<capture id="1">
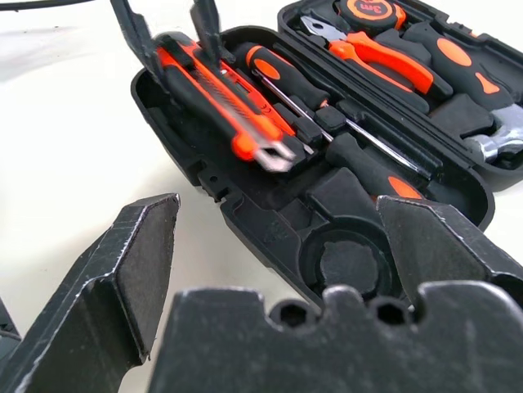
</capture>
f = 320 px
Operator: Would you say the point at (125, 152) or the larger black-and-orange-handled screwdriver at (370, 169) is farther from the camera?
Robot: The point at (125, 152).
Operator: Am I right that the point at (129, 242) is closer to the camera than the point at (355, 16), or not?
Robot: Yes.
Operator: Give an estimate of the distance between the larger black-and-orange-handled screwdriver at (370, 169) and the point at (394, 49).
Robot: 136 millimetres.
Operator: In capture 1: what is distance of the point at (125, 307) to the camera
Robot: 62 millimetres.
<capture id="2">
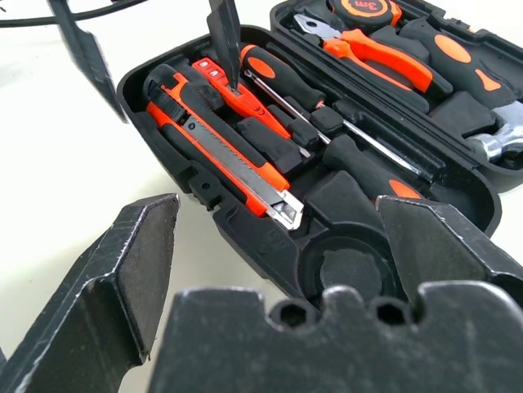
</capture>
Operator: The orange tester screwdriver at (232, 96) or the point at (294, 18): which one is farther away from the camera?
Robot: The point at (294, 18).
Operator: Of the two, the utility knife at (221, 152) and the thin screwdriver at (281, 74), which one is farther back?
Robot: The thin screwdriver.
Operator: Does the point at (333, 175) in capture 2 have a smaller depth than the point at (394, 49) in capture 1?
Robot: Yes.
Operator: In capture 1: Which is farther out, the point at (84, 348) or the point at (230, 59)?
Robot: The point at (230, 59).
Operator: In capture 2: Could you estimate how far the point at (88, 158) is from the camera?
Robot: 232 millimetres.
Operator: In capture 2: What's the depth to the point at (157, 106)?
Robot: 229 millimetres.
